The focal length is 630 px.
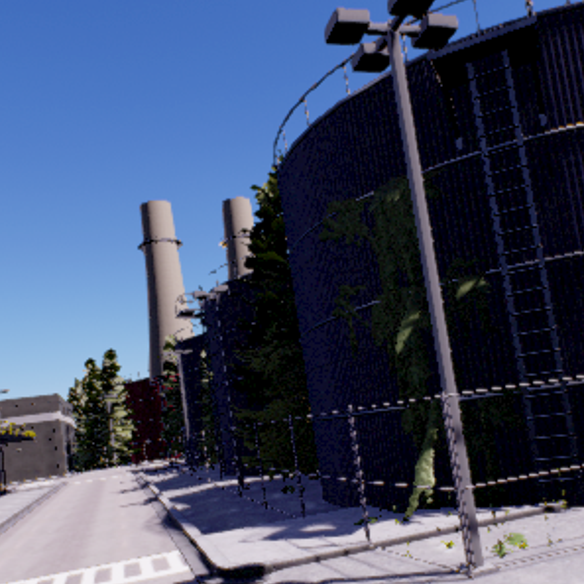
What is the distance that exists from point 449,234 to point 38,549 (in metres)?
16.9

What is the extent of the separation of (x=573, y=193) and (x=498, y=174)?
1.85 metres

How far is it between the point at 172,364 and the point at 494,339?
59.3 metres

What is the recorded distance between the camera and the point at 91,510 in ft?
104

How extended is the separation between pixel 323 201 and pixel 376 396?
643 centimetres

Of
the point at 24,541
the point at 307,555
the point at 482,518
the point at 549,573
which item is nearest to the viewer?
the point at 549,573

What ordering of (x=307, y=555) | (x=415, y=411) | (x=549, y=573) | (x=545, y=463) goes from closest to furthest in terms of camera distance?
(x=549, y=573) → (x=307, y=555) → (x=545, y=463) → (x=415, y=411)

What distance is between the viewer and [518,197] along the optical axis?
16137 millimetres

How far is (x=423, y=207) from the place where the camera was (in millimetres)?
11581

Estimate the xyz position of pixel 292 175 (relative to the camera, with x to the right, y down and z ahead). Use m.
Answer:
(0.03, -3.88, 22.51)

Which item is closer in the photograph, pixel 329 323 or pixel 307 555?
pixel 307 555

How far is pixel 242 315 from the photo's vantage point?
38.8 meters

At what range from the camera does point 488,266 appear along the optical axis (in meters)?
16.2

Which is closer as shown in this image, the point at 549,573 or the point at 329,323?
the point at 549,573

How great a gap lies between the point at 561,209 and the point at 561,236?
682mm

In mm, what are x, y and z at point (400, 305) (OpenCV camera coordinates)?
(3030, 474, 17534)

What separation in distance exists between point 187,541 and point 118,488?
29.9m

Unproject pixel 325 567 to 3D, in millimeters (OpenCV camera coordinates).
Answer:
(688, 5597, 12121)

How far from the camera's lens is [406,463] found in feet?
56.4

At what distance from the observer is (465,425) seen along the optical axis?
52.3 ft

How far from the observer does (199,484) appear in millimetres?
37819

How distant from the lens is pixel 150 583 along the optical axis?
13.4 meters

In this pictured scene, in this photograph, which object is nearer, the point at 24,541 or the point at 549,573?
the point at 549,573
